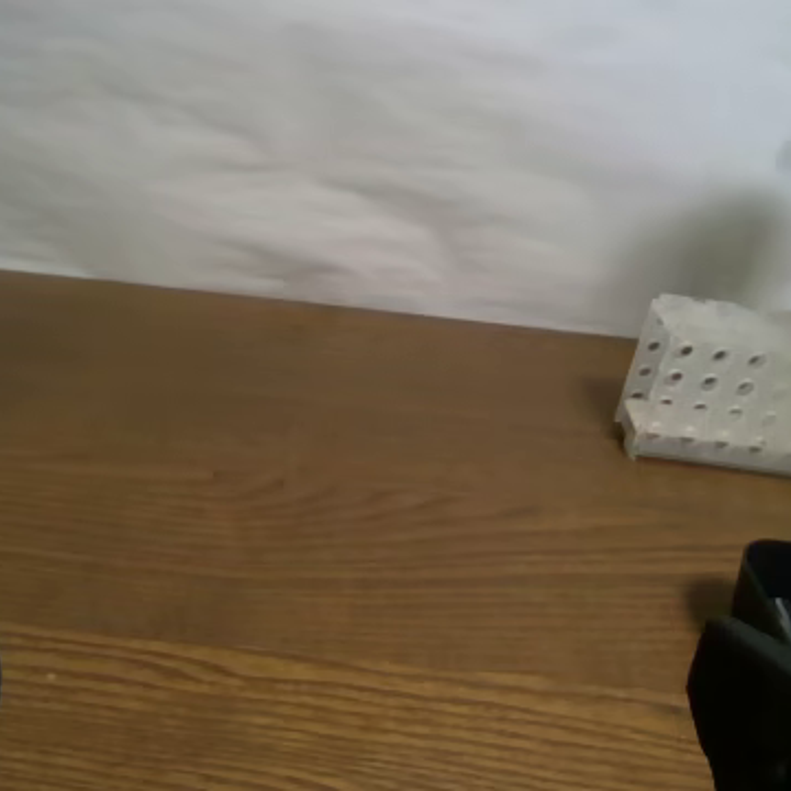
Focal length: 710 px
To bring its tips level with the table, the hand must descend 177 millimeters.
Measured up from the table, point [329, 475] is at 0 millimeters.
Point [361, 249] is 54 millimeters above the table.
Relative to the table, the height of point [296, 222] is 72 millimeters.
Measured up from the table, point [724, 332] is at 87 millimeters.
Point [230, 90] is 173 millimeters above the table.
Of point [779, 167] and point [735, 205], point [779, 167] is higher.
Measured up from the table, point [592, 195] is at 120 millimeters.
